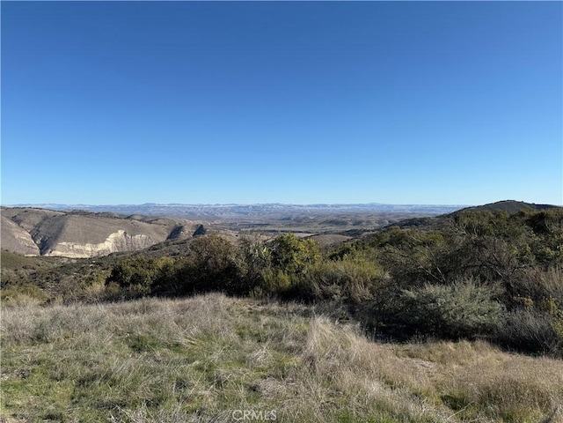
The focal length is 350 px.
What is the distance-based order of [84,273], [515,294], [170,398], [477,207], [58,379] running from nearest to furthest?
[170,398] < [58,379] < [515,294] < [84,273] < [477,207]

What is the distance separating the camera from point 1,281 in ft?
92.2

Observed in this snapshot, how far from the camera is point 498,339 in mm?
7117

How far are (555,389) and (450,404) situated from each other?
50.8 inches

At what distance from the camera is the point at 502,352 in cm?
643

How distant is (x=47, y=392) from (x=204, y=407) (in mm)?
2141

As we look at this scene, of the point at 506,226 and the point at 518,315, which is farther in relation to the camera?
the point at 506,226

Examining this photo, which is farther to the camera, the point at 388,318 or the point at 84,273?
the point at 84,273

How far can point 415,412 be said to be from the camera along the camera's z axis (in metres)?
3.75

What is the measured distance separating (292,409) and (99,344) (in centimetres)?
417

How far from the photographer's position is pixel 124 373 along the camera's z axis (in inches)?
188

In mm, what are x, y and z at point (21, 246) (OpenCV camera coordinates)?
(-57879, 7737, 77750)

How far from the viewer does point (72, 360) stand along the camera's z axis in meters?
5.43

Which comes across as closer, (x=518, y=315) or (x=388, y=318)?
(x=518, y=315)

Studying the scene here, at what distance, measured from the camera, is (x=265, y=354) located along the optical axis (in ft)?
19.0

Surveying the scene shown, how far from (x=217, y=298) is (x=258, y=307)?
4.73ft

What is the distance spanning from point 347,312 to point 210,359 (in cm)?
474

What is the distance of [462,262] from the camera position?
9422 millimetres

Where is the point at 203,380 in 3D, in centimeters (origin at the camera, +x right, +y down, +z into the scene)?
(-105, 227, 471)

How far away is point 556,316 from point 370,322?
3616mm

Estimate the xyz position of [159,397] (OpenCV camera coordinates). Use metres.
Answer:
(-1.46, 2.22, 4.17)

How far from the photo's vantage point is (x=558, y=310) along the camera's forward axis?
6715 millimetres

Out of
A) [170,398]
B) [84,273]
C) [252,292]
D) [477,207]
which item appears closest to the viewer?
[170,398]
